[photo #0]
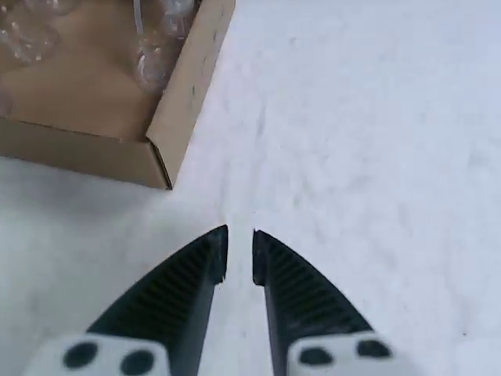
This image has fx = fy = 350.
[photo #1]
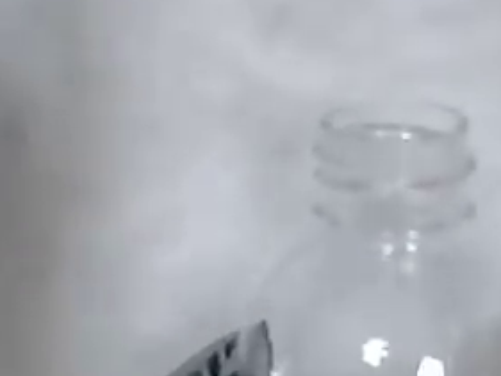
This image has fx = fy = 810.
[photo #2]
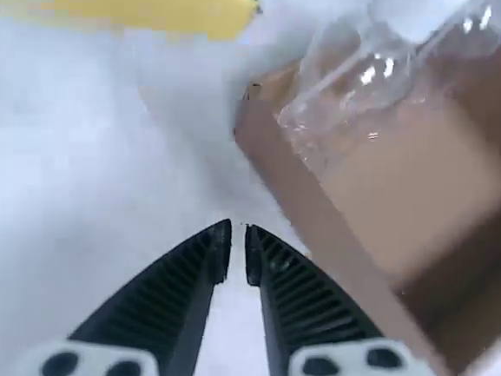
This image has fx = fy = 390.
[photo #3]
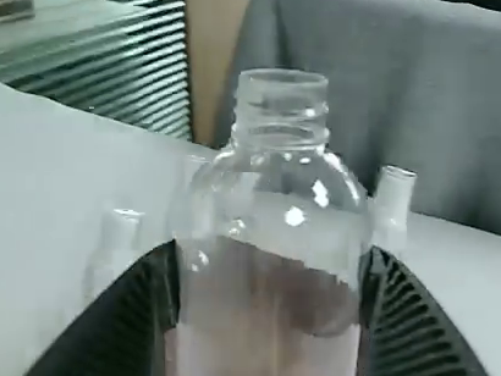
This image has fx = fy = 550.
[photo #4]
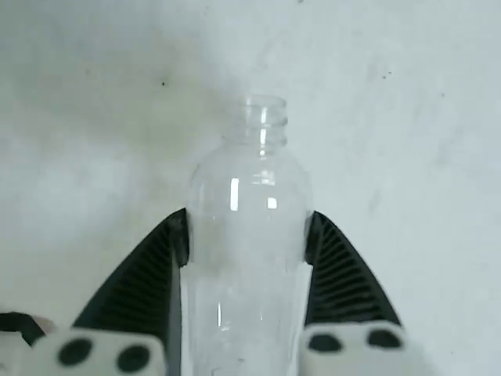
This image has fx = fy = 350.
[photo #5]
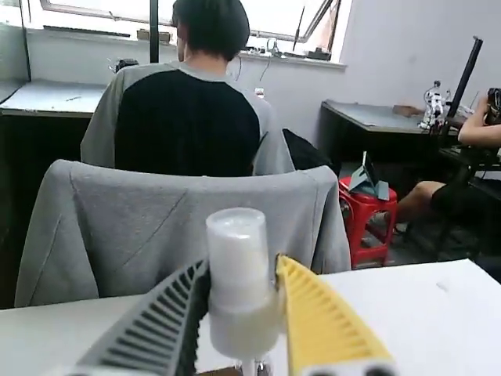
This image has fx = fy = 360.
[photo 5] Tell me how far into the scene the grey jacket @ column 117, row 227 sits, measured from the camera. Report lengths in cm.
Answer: 48.9 centimeters
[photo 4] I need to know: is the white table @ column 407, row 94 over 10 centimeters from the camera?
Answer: yes
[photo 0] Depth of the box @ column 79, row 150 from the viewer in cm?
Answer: 17.8 centimeters
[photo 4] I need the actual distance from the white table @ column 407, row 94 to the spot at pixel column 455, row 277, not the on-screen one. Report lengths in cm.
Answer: 11.1 centimeters
